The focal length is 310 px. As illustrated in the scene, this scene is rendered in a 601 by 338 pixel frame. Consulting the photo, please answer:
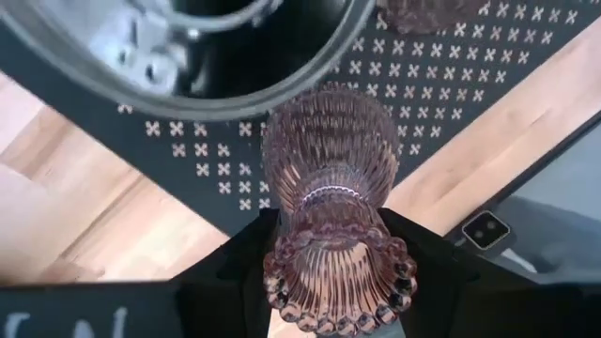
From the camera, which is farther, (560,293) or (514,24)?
(514,24)

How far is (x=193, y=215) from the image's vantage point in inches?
12.82

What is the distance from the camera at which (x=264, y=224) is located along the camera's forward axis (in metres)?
0.089

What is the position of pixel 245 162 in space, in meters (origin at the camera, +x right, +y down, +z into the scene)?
(-0.032, -0.005, 0.167)

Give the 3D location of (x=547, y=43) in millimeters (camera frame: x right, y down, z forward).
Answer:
(143, -75, 176)

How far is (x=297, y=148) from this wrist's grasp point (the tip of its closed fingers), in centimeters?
3.4

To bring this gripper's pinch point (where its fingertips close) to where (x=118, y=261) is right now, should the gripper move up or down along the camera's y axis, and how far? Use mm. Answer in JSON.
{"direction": "down", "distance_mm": 79}

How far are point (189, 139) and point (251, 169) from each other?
36 mm

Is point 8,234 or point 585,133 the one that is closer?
point 8,234

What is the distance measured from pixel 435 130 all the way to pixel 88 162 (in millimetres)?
297

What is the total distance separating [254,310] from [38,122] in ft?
0.977

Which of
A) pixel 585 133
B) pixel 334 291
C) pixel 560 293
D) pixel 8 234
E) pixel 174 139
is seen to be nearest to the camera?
pixel 560 293

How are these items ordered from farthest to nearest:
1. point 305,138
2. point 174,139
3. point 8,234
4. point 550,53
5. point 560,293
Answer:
point 8,234 → point 550,53 → point 174,139 → point 305,138 → point 560,293

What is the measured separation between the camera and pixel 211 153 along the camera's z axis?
0.529 feet

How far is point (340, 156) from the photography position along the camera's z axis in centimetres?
11.6

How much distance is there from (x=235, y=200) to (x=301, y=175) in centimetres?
7.3

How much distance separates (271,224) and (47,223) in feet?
1.052

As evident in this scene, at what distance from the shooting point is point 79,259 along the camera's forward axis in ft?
1.046

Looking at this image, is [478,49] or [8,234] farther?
[8,234]

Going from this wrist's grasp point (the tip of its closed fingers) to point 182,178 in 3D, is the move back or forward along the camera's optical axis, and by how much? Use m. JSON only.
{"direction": "forward", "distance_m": 0.054}

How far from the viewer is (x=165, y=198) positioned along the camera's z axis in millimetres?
311

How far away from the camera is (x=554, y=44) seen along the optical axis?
0.579ft

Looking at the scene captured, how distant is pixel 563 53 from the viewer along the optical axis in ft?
1.109

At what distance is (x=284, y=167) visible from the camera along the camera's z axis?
12.4 cm

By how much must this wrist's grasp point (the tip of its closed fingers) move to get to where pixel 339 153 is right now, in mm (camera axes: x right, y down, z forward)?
(4, -26, 8)

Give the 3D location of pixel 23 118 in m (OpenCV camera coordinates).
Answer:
(-0.237, -0.045, 0.255)

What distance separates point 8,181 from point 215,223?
235 mm
